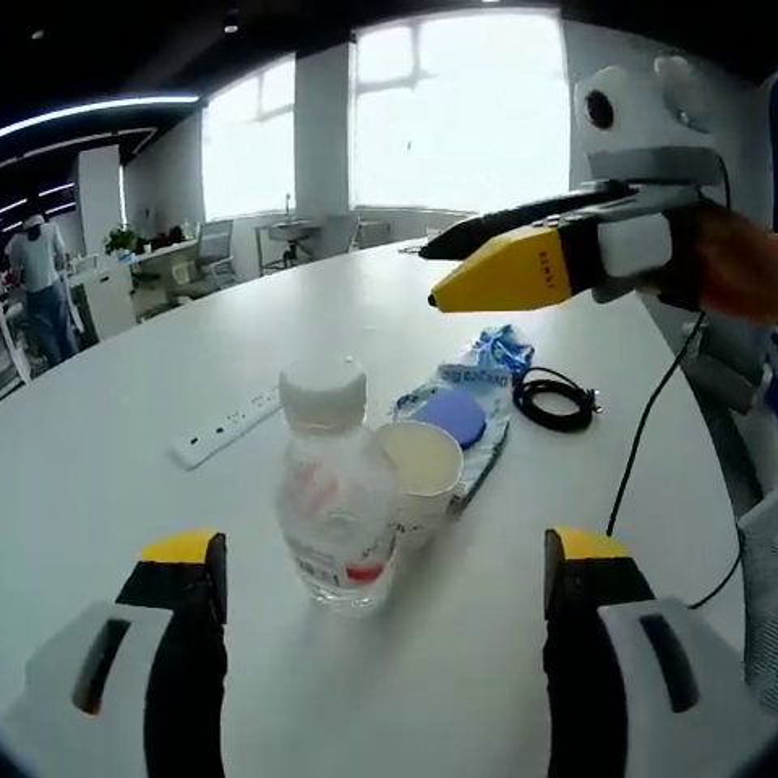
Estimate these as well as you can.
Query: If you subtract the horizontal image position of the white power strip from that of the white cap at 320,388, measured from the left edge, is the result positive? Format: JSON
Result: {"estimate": "yes"}
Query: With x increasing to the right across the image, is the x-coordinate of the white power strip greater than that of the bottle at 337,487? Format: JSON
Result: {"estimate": "no"}
